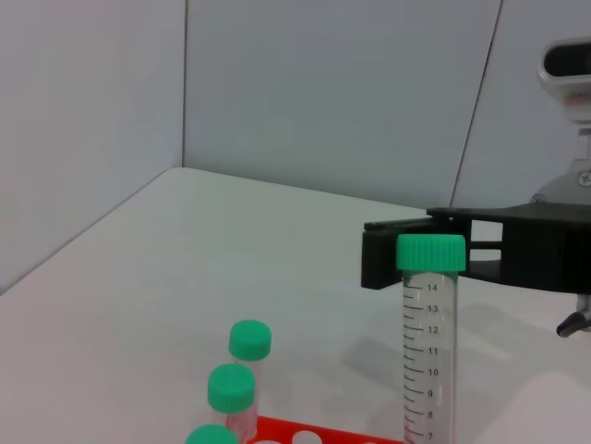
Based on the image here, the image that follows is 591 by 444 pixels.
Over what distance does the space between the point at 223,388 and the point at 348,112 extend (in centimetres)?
55.5

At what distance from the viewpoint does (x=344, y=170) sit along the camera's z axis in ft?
2.540

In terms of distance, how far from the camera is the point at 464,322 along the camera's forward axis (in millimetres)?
525

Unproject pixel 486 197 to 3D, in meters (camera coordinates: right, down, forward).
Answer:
(0.267, -0.037, 0.768)

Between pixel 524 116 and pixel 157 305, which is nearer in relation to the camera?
pixel 157 305

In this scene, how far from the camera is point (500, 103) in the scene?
0.715m

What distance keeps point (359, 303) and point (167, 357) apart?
0.190m

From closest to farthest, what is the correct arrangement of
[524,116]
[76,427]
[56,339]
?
[76,427], [56,339], [524,116]

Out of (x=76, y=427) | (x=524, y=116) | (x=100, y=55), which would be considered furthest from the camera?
(x=524, y=116)

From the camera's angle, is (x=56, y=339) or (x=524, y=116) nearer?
(x=56, y=339)

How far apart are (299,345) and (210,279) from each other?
0.118 meters

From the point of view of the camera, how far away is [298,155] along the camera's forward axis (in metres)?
0.773

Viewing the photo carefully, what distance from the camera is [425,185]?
2.531 feet

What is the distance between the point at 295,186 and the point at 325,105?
0.121 meters

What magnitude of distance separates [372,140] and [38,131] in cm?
43.0

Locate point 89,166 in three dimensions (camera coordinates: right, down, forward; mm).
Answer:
(-196, -57, 554)

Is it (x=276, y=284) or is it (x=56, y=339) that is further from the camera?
(x=276, y=284)

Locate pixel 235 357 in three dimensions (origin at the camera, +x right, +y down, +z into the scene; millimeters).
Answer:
(-26, 65, 273)

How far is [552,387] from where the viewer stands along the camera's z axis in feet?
1.498

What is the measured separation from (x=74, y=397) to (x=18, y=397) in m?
0.035

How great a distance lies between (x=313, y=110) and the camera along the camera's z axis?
29.29 inches

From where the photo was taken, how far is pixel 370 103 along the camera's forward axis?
73.2cm

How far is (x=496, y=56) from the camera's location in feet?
2.271
